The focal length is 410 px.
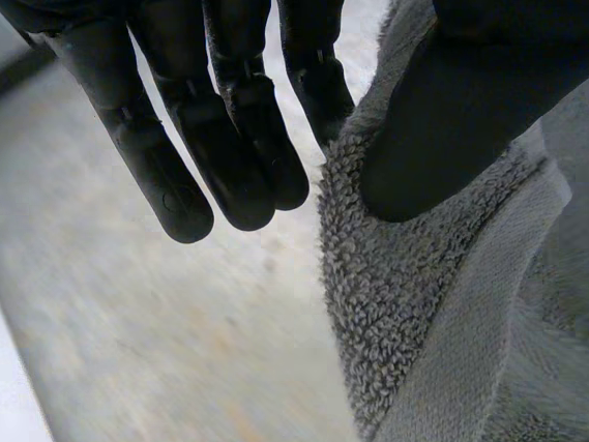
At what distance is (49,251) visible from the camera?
0.776m

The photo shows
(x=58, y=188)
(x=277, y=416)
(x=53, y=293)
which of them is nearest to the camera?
(x=277, y=416)

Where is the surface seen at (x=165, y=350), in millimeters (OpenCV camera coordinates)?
(-195, 196, 606)

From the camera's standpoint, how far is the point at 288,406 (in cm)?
51.8

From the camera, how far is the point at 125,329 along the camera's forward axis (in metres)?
0.642

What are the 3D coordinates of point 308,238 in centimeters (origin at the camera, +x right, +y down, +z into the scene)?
(2.3, 2.9, 65.0)

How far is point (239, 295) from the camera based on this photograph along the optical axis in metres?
0.624

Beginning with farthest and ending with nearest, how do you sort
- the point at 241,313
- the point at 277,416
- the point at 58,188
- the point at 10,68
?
the point at 10,68 > the point at 58,188 > the point at 241,313 > the point at 277,416

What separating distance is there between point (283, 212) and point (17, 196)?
2.039ft

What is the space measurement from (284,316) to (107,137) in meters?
0.616

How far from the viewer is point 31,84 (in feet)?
3.695

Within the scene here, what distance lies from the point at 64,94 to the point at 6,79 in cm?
20.9

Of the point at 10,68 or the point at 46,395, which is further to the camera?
the point at 10,68

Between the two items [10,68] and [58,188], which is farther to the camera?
[10,68]

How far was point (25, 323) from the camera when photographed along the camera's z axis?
697mm

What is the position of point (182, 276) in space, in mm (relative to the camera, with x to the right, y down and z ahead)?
(-185, 93, 670)

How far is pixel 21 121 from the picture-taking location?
3.402ft

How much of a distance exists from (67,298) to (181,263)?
0.714 feet

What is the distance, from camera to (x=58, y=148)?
0.938m

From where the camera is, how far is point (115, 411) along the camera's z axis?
1.878 feet

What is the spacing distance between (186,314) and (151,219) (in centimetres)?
21.6

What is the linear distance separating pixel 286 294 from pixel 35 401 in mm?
417

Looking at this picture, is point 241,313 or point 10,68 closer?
point 241,313
